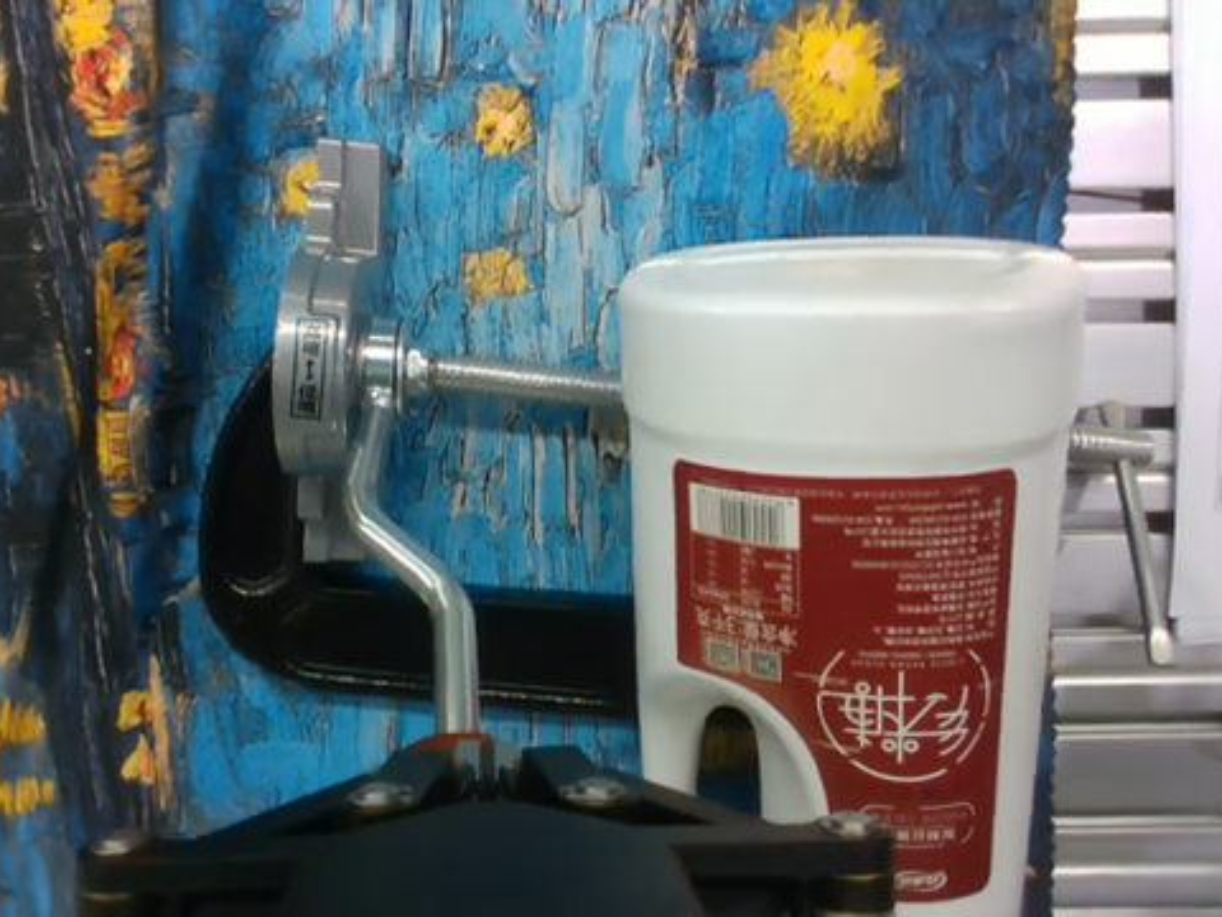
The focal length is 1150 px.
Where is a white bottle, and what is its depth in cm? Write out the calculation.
Location: (854, 365)
Edges: (637, 576), (1050, 576)
Span in the image = 1050 - 637 = 413 px
Actual span ≈ 11.6 cm
Distance = focal length × actual span / span in the image = 1150 × 11.6 / 413 = 32.3 cm
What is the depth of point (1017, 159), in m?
0.413
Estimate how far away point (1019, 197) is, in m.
0.415
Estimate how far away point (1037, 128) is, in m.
0.409
